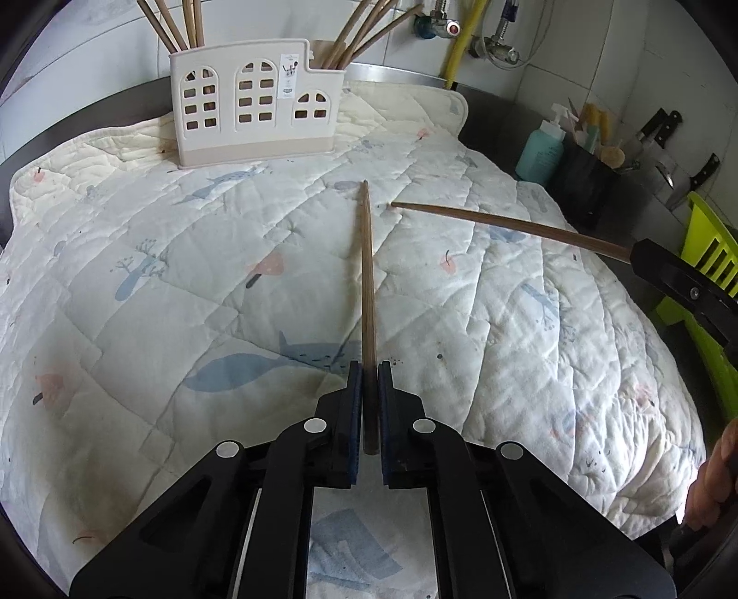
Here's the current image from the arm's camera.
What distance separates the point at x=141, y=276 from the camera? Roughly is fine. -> 15 centimetres.
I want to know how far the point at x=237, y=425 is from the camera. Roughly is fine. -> 11 centimetres.
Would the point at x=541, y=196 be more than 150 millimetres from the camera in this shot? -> Yes.
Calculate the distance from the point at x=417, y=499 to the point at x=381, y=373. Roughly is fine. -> 6 centimetres.
